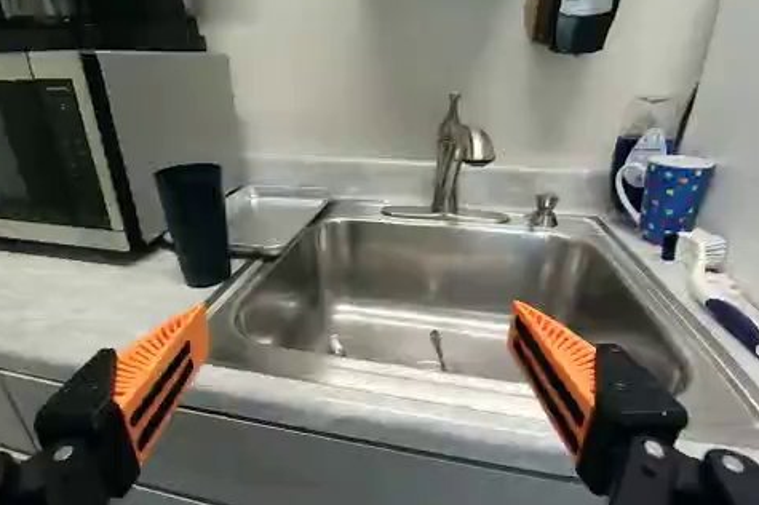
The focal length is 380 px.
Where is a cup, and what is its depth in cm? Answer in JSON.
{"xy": [679, 179], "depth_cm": 59.4}
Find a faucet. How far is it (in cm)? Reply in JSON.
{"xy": [462, 144], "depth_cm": 56.3}
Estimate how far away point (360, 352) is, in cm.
71.9
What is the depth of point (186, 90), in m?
0.688
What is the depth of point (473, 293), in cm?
76.6
